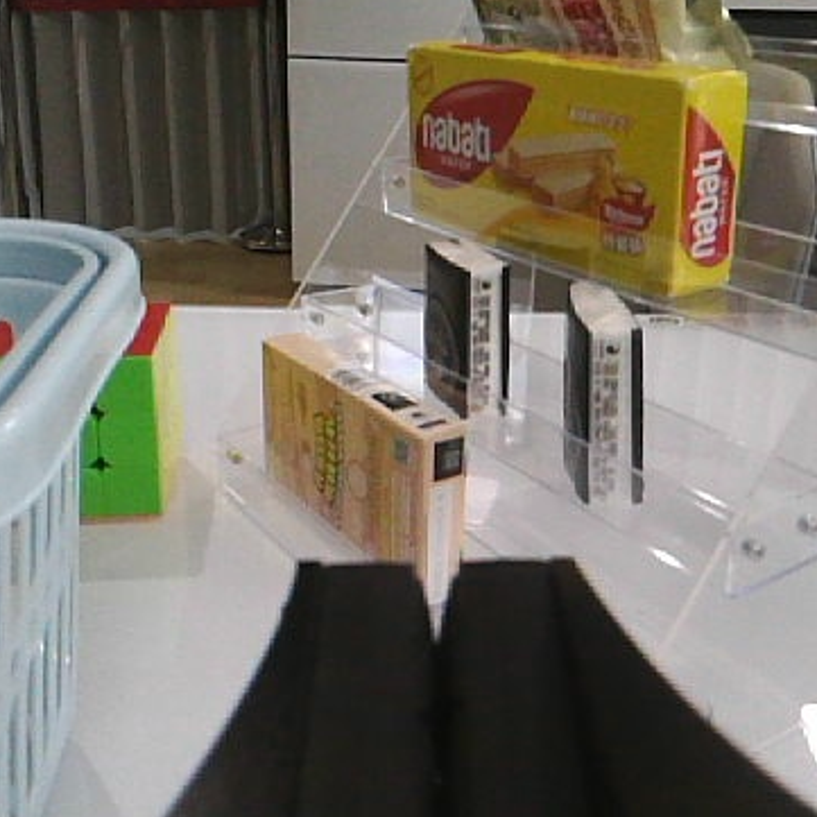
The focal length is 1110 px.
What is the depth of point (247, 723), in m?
0.087
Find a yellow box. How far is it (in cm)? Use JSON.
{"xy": [587, 164], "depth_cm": 49.4}
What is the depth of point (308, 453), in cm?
56.9
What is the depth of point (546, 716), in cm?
9.0
